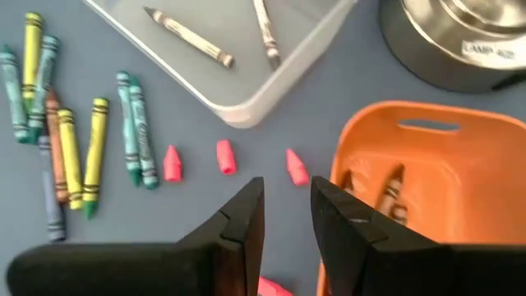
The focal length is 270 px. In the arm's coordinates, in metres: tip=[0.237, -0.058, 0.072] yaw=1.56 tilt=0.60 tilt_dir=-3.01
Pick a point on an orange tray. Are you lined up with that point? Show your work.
Orange tray: at (463, 193)
Where the gripper would land if it went straight down: (288, 200)
Offset right in the image: about 0.112 m
Offset up in the image: about 0.004 m
Image right, in the arm's axes = (cos(yaw), sin(yaw)) = (cos(1.56), sin(1.56)) = (0.011, 1.000)
Image up, in the arm's axes = (-sin(yaw), cos(yaw)) = (-1.000, 0.011)
Move = offset right * image right + offset up * image up = 0.112 * (0.011, 1.000) + 0.004 * (-1.000, 0.011) = (-0.003, 0.112) m
Target = tip + move = (0.237, -0.058) + (-0.003, 0.112) = (0.234, 0.054) m
Distance to move = sqrt((-0.003)^2 + 0.112^2) = 0.112 m
Lined up (within 0.02 m)? 0.112 >= 0.02, so no
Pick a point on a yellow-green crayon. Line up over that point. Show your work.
Yellow-green crayon: at (99, 112)
Where the gripper would land if it went straight down: (288, 200)
Offset right in the image: about -0.143 m
Offset up in the image: about 0.064 m
Image right, in the arm's axes = (cos(yaw), sin(yaw)) = (cos(1.56), sin(1.56)) = (0.011, 1.000)
Image up, in the arm's axes = (-sin(yaw), cos(yaw)) = (-1.000, 0.011)
Move = offset right * image right + offset up * image up = -0.143 * (0.011, 1.000) + 0.064 * (-1.000, 0.011) = (-0.066, -0.142) m
Target = tip + move = (0.237, -0.058) + (-0.066, -0.142) = (0.171, -0.200) m
Distance to move = sqrt((-0.066)^2 + (-0.142)^2) = 0.157 m
Already lined up (within 0.02 m)? 0.157 >= 0.02, so no
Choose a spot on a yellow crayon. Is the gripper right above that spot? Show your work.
Yellow crayon: at (66, 122)
Where the gripper would land if it went straight down: (288, 200)
Offset right in the image: about -0.168 m
Offset up in the image: about 0.057 m
Image right, in the arm's axes = (cos(yaw), sin(yaw)) = (cos(1.56), sin(1.56)) = (0.011, 1.000)
Image up, in the arm's axes = (-sin(yaw), cos(yaw)) = (-1.000, 0.011)
Move = offset right * image right + offset up * image up = -0.168 * (0.011, 1.000) + 0.057 * (-1.000, 0.011) = (-0.059, -0.167) m
Target = tip + move = (0.237, -0.058) + (-0.059, -0.167) = (0.178, -0.225) m
Distance to move = sqrt((-0.059)^2 + (-0.167)^2) = 0.177 m
Lined up (within 0.02 m)? 0.177 >= 0.02, so no
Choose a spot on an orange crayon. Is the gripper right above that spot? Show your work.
Orange crayon: at (52, 99)
Where the gripper would land if it went straight down: (288, 200)
Offset right in the image: about -0.184 m
Offset up in the image: about 0.076 m
Image right, in the arm's axes = (cos(yaw), sin(yaw)) = (cos(1.56), sin(1.56)) = (0.011, 1.000)
Image up, in the arm's axes = (-sin(yaw), cos(yaw)) = (-1.000, 0.011)
Move = offset right * image right + offset up * image up = -0.184 * (0.011, 1.000) + 0.076 * (-1.000, 0.011) = (-0.078, -0.183) m
Target = tip + move = (0.237, -0.058) + (-0.078, -0.183) = (0.159, -0.241) m
Distance to move = sqrt((-0.078)^2 + (-0.183)^2) = 0.199 m
Lined up (within 0.02 m)? 0.199 >= 0.02, so no
